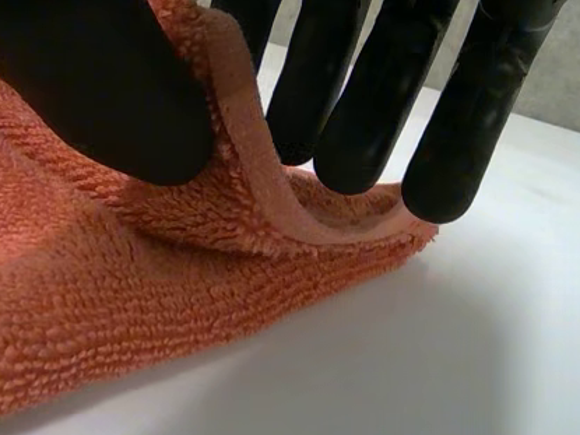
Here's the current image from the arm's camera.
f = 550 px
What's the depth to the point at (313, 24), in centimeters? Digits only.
14.4
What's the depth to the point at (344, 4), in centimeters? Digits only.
14.3
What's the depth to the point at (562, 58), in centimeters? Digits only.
48.0
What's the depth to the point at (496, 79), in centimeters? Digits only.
12.1
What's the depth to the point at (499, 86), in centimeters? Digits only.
12.2
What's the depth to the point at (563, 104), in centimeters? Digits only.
48.8
